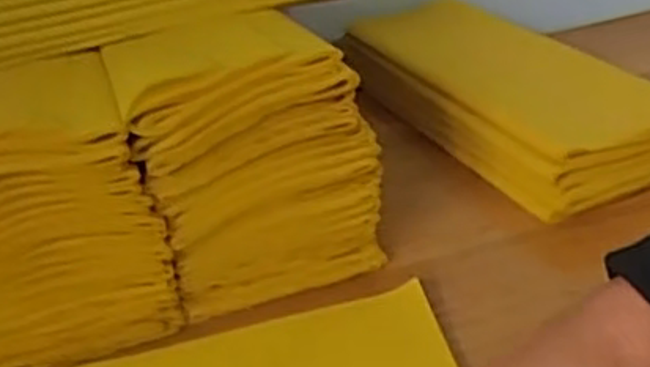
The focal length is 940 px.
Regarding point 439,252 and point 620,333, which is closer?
point 620,333

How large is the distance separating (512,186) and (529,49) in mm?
150

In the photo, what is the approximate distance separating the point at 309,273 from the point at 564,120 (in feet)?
0.589

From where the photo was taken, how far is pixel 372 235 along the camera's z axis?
54.2cm

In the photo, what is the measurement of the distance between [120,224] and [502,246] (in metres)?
0.219

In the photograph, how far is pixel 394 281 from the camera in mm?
538

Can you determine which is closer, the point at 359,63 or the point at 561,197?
the point at 561,197

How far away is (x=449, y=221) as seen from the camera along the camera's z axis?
0.585 m

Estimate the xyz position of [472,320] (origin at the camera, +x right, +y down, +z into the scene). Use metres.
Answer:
(0.078, 0.072, 0.491)

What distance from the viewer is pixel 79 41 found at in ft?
2.036

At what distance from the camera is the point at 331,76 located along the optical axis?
0.493m

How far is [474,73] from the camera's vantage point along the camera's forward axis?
25.76 inches

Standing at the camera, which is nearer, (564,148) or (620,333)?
(620,333)

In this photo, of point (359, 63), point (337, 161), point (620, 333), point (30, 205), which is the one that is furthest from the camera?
point (359, 63)

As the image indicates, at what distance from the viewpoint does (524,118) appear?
574 millimetres

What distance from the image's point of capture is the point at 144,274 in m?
0.504

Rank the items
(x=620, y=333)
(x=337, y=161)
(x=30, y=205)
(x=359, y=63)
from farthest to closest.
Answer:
(x=359, y=63), (x=337, y=161), (x=30, y=205), (x=620, y=333)

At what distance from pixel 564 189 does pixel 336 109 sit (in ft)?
0.484

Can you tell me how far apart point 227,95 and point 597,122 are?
228 mm

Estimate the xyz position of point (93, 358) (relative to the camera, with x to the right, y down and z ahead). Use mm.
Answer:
(-127, 96, 518)

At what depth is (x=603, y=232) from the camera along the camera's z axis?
554 mm

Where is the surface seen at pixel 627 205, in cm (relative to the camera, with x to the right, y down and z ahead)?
(18.3, 1.3, 56.2)
